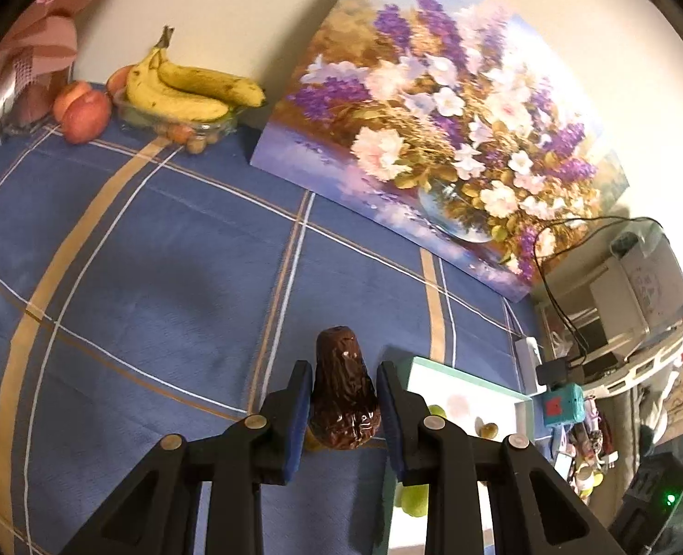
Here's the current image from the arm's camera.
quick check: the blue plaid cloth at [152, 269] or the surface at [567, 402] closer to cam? The blue plaid cloth at [152, 269].
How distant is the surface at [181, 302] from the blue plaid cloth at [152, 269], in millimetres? About 45 millimetres.
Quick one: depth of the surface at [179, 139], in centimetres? About 30 centimetres.
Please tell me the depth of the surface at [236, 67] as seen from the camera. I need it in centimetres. About 31 centimetres.
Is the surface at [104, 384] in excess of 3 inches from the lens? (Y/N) Y.
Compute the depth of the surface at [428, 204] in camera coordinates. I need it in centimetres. About 40 centimetres.
